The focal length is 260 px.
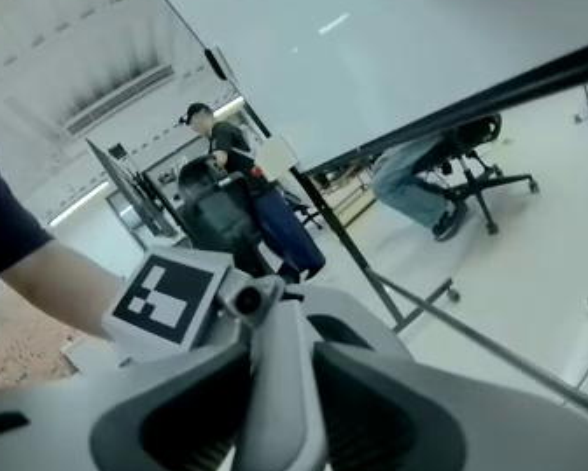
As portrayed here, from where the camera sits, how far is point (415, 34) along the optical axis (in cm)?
16.6

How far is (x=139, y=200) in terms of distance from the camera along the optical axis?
4.506 ft

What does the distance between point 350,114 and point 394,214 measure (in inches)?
82.71

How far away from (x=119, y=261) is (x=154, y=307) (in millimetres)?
4618

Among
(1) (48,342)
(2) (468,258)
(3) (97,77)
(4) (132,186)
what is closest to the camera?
(2) (468,258)

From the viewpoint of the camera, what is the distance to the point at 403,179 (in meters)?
1.377

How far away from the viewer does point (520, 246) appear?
1033 mm

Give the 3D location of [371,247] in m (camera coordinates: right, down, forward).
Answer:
(0.612, 0.101, 2.045)

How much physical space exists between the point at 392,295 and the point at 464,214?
0.719m

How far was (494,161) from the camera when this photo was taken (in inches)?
69.35

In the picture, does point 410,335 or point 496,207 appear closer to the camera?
point 410,335

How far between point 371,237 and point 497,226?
1058 mm

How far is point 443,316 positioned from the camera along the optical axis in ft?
1.943

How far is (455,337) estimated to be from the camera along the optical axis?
94.2 centimetres

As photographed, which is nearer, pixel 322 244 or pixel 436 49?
pixel 436 49

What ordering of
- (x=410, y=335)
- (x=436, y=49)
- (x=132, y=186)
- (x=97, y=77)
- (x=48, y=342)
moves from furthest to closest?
(x=48, y=342) → (x=97, y=77) → (x=132, y=186) → (x=410, y=335) → (x=436, y=49)

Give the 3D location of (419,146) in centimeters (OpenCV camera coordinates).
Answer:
(65.9, -45.4, 126.1)

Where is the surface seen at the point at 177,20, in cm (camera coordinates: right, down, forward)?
(-125.6, -232.0, 215.7)

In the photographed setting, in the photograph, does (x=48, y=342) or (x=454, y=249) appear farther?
(x=48, y=342)

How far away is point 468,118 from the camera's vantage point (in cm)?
18.4

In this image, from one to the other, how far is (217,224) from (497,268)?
4.233ft

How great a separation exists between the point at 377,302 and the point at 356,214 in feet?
5.002

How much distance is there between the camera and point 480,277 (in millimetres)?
1086
